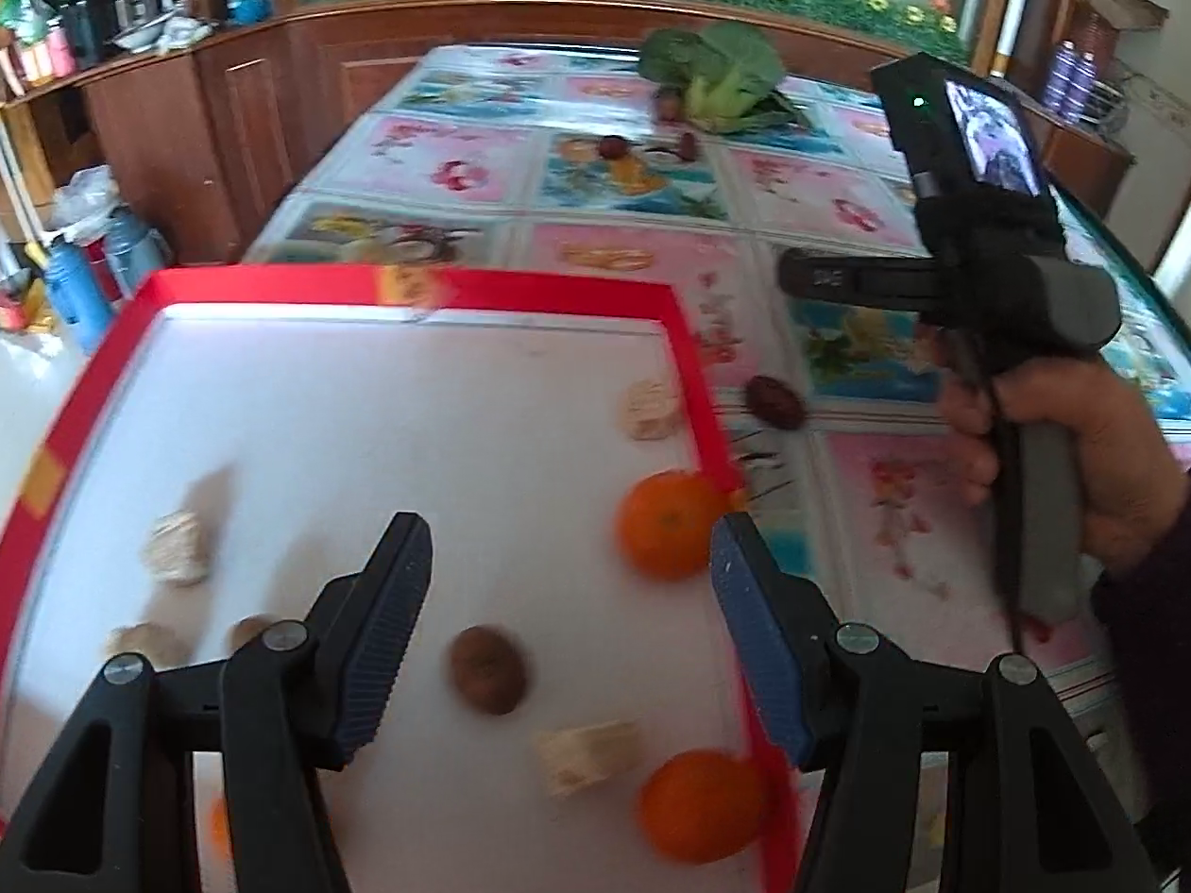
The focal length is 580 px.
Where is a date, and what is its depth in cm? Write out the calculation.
Pixel: (775, 401)
Endpoints: (747, 381), (802, 428)
Size in the image = sqrt((802 - 747)^2 + (428 - 381)^2) = 72 px
Real size ≈ 3.1 cm
Depth = focal length * real size / size in the image = 580 * 3.1 / 72 = 25.0 cm
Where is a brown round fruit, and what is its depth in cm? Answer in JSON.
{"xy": [487, 670], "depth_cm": 13.9}
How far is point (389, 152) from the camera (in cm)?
39.6
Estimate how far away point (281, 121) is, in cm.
124.9
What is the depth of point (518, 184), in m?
0.38
